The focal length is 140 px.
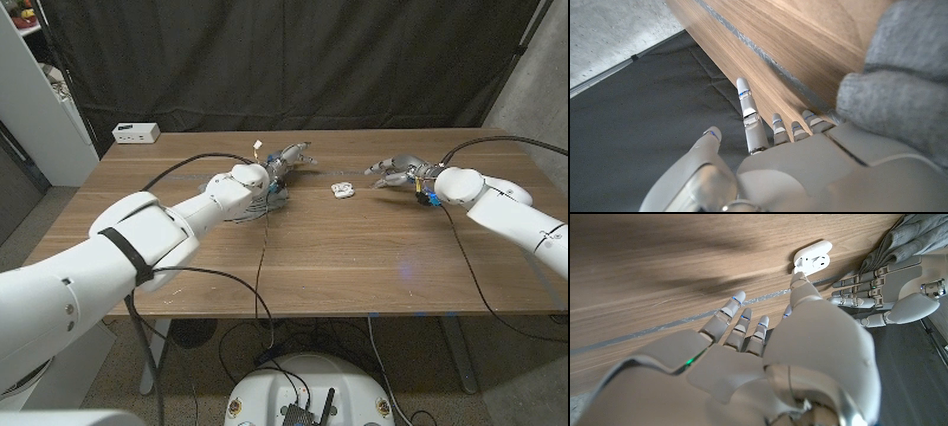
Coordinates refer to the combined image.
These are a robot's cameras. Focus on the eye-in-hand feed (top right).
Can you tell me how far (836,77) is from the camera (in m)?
0.097

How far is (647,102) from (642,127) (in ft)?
0.289

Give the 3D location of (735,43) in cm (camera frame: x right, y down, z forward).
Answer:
(-3.2, -7.7, 18.4)

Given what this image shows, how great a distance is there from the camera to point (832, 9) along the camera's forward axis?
7.8 centimetres

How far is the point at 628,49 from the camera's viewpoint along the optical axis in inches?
25.70

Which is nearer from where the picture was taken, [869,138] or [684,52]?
[869,138]

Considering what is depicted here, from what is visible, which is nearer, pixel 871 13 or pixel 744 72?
pixel 871 13

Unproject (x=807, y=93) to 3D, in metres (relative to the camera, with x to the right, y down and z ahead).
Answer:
(0.045, -0.011, 0.128)

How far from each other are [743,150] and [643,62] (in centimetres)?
54.9

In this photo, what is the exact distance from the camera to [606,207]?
0.373 meters

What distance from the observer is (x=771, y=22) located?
113mm

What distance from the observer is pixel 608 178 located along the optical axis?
1.314 ft

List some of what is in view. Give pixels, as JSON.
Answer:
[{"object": "cloth", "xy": [905, 89]}]

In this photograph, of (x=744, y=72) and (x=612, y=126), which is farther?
(x=612, y=126)

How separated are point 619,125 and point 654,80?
181 mm

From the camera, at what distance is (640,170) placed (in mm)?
409

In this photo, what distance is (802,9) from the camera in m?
0.090

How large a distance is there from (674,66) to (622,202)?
44.7 cm
